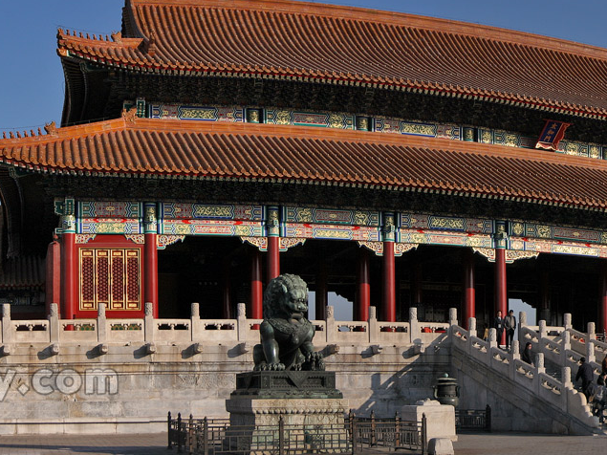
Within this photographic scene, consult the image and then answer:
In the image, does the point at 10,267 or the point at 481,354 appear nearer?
the point at 481,354

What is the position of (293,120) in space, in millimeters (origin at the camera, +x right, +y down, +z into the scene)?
(-250, -2969, 38500)

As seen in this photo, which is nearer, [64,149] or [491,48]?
[64,149]

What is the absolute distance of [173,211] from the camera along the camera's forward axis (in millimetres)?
34982

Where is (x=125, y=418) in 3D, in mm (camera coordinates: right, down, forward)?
(-3665, 3976, 29283)

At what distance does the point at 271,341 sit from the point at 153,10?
22.7 metres

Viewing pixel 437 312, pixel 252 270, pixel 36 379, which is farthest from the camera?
pixel 437 312

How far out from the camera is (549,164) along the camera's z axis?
40637mm

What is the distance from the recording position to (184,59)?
36.7 metres

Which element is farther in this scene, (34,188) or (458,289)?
(458,289)

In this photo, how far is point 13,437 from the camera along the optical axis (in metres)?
28.2

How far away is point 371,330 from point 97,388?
6092 mm

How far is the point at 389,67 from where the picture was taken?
40.3 metres

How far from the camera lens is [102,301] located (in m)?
33.9

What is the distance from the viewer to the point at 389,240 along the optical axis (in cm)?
3630

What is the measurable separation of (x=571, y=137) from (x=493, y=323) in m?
8.71

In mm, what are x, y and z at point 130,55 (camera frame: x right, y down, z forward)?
(-4380, -4395, 35963)

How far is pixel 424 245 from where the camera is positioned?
37079mm

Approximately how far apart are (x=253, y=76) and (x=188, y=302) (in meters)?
10.8

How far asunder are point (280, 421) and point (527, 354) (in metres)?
11.6

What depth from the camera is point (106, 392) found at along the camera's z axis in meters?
29.4

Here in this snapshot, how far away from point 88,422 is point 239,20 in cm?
1698

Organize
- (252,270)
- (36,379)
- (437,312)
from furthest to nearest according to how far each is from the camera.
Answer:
(437,312) > (252,270) > (36,379)
